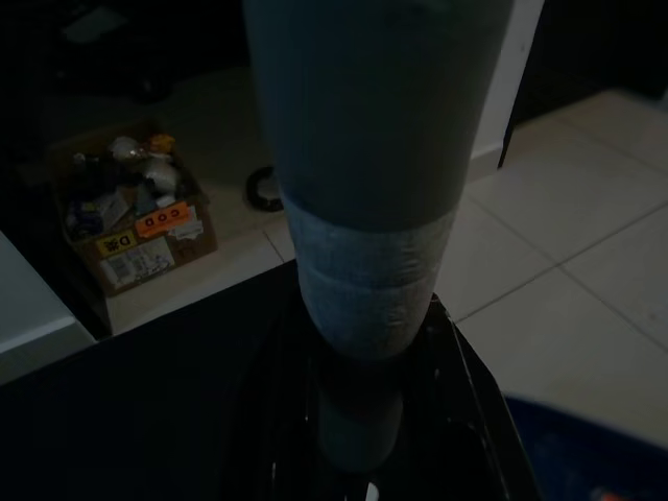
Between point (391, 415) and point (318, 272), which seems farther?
point (391, 415)

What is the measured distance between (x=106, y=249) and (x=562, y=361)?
3.389 ft

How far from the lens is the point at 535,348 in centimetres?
89.2

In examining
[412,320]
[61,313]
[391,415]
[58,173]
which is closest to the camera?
[412,320]

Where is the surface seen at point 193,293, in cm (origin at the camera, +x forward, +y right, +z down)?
(105.1, -34.0, 11.1)

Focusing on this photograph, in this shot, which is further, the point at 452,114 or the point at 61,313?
the point at 61,313

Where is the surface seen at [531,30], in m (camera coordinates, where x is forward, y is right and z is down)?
(1.026, 0.498, -0.539)

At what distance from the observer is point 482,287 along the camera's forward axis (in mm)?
1005

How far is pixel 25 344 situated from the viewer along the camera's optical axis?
882mm

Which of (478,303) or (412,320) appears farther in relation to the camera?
(478,303)

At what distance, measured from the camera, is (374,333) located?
6.9cm

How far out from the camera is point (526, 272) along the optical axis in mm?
1026

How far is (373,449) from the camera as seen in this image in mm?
95

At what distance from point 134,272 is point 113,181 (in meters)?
0.238

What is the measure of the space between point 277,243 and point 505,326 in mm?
609

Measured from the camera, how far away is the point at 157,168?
3.649ft

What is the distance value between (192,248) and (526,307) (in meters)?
0.835

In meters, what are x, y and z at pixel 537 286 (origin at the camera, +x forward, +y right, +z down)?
(0.995, 0.492, 0.089)

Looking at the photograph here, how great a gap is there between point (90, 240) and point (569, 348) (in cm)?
107.2

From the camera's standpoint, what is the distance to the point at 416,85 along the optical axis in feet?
0.186

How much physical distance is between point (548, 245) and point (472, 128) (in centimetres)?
113.8

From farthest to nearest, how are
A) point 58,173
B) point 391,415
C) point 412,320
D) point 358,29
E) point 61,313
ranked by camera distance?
point 58,173, point 61,313, point 391,415, point 412,320, point 358,29

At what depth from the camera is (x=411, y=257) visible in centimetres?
6.1
